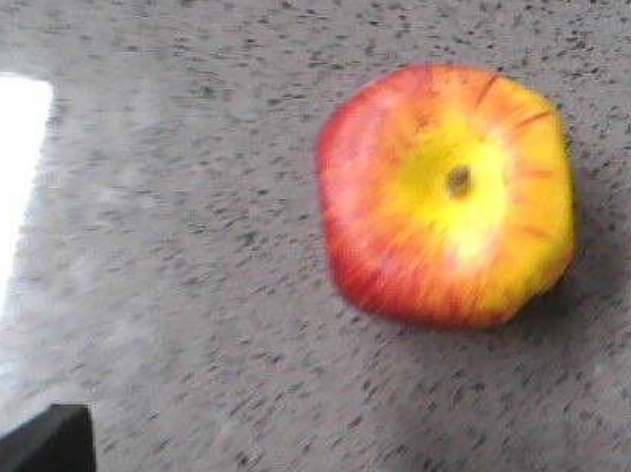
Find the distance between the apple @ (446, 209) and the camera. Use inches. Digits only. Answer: 7.3
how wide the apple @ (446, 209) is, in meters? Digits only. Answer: 0.059
